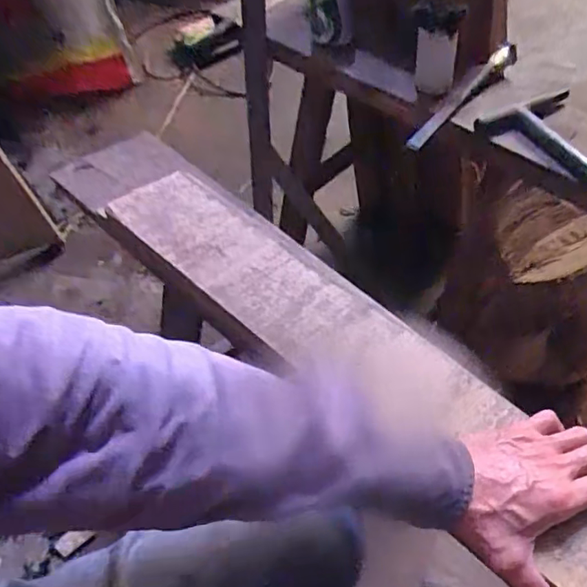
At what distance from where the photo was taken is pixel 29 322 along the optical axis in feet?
0.99

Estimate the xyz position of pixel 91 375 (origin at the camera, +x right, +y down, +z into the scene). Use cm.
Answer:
(-9.7, 4.6, 29.8)

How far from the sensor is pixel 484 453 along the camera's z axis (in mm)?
370

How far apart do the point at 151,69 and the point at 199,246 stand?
132.3cm

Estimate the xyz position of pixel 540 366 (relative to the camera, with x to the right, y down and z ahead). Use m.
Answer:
(0.462, 0.134, 0.918)

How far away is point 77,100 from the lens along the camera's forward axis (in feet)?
5.67

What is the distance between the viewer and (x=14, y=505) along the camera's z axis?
296 mm

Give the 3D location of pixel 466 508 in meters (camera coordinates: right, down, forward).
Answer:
(0.120, 0.150, 0.337)

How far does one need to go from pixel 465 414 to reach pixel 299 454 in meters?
0.18

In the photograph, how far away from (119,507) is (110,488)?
1.6 centimetres

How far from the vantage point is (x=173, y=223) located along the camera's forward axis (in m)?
0.63

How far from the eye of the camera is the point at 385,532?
775mm

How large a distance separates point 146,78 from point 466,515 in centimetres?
162.8

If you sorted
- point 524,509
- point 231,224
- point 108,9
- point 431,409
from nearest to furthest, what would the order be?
point 524,509
point 431,409
point 231,224
point 108,9

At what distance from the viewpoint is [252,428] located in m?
0.31

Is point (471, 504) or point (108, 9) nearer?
point (471, 504)

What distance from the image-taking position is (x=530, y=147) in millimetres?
724

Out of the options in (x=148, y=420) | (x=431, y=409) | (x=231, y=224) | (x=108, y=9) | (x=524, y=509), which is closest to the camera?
(x=148, y=420)

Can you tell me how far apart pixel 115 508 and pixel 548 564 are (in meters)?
0.29

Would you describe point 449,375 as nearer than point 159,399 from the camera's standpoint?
No

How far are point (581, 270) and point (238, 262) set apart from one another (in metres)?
0.54

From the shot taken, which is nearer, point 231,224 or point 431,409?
point 431,409

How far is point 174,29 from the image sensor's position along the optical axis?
1.80 m
